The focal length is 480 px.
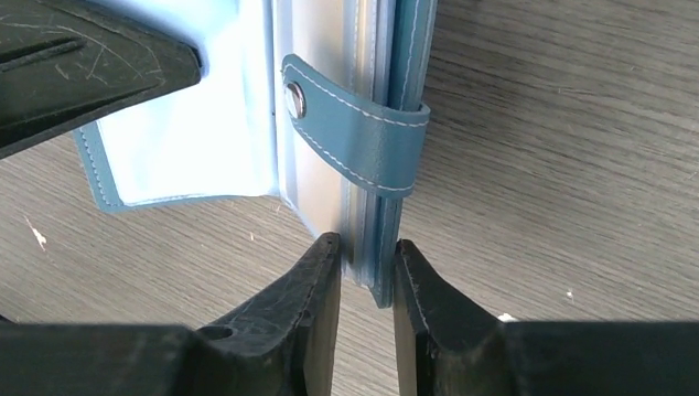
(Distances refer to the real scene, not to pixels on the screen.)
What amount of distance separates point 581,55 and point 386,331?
13.6 cm

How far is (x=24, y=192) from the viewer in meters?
0.290

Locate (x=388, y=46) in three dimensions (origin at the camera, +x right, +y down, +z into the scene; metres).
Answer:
(0.009, -0.035, 0.110)

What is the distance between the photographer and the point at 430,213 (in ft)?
0.586

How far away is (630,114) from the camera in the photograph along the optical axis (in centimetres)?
13.6

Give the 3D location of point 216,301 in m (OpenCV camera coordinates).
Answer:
(-0.069, 0.054, 0.253)

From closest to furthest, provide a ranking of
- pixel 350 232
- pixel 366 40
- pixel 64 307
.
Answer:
pixel 366 40, pixel 350 232, pixel 64 307

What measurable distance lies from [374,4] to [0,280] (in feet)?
1.189

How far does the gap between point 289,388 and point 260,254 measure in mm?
166

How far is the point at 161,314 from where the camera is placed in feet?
0.916

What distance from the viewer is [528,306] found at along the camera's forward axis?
6.91 inches

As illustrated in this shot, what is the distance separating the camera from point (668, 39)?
125mm

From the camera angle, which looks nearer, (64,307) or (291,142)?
(291,142)

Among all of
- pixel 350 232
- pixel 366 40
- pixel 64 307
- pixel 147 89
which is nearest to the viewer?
pixel 366 40

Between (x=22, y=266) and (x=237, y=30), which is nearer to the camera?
(x=237, y=30)

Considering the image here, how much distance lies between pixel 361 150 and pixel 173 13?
8.7 centimetres

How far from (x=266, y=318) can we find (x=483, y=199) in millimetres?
107

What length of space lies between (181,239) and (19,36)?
0.125 m

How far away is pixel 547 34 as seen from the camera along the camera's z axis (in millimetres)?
138

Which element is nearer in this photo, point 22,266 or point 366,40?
point 366,40

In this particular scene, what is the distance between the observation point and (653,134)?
0.444 feet

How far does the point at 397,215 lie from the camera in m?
0.127

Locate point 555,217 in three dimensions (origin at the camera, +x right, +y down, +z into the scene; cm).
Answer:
(7.0, 0.7, 15.8)
